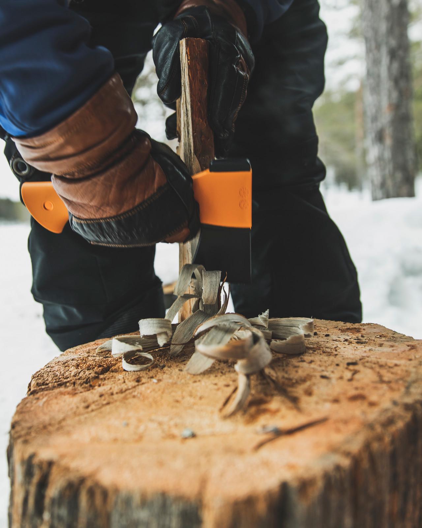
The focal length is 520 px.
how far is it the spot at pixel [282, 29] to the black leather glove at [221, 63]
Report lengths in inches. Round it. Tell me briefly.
Close to 10 inches.

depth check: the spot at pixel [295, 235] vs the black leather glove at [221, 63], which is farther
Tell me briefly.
The spot at pixel [295, 235] is further away.

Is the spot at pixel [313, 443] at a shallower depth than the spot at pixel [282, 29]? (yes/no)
Yes

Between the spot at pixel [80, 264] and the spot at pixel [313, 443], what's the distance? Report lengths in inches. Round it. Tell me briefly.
~20 inches

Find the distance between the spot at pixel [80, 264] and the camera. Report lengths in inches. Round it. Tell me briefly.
About 30 inches.

